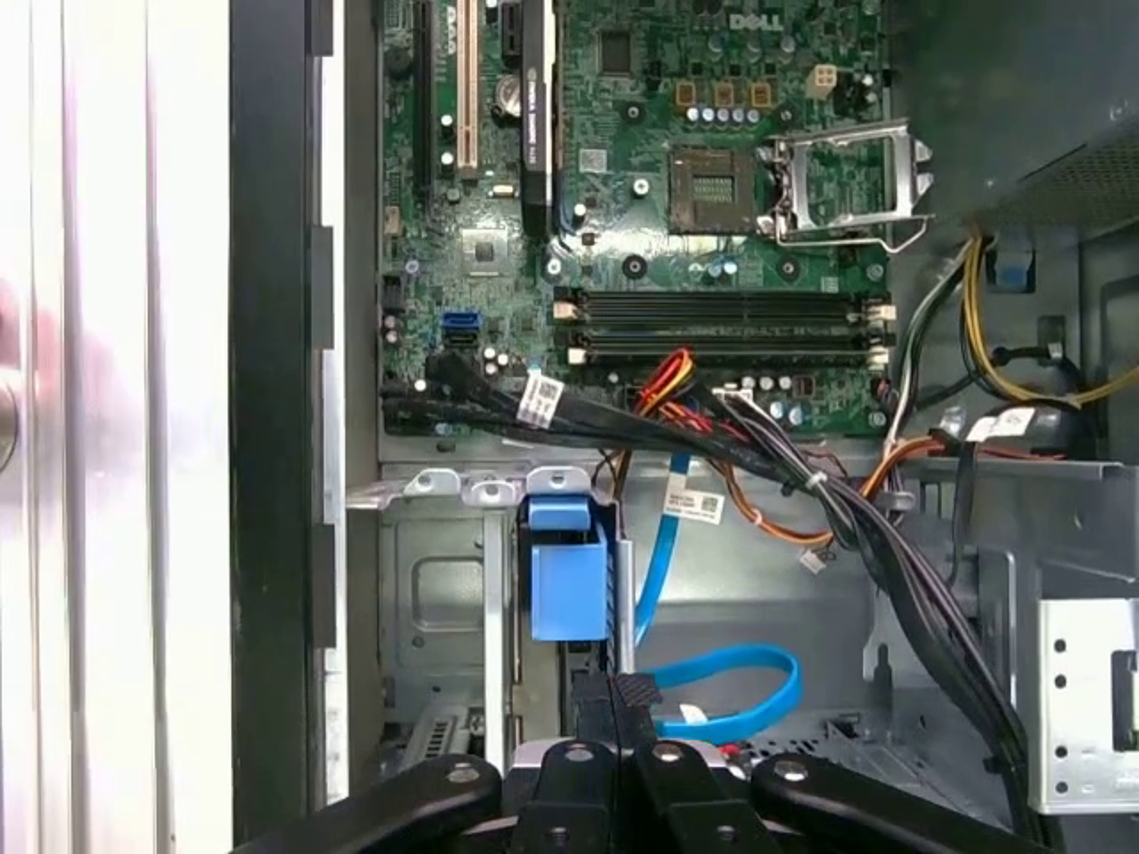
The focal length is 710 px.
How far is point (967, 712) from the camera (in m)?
0.231
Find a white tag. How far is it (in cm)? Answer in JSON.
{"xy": [543, 390], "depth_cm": 25.8}
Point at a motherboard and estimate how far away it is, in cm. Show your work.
Position in the image: (627, 182)
Endpoints: (381, 214), (912, 218)
Apparent span = √((912 - 381)² + (218 - 214)²) = 531 px
True span ≈ 24.3 cm
Depth = focal length × true span / apparent span = 710 × 24.3 / 531 = 32.5 cm
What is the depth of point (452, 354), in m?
0.288
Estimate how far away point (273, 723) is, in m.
0.173
